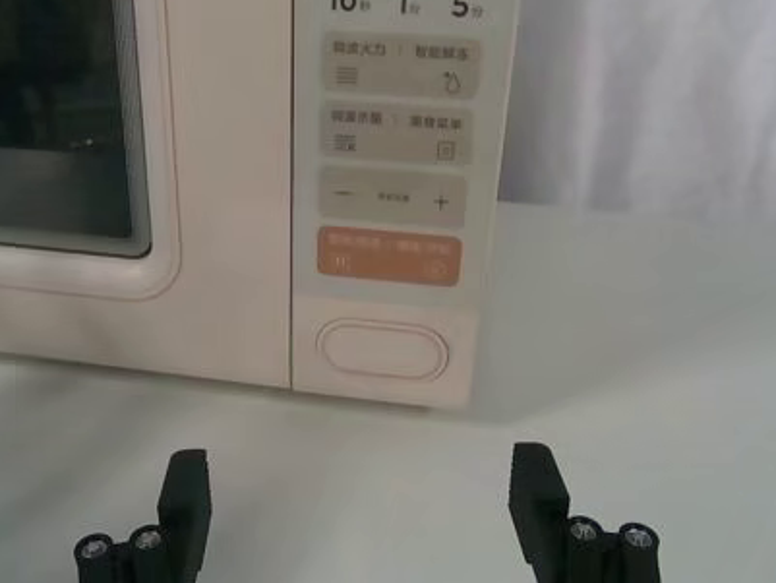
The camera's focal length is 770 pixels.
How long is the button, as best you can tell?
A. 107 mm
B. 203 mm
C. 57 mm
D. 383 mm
C
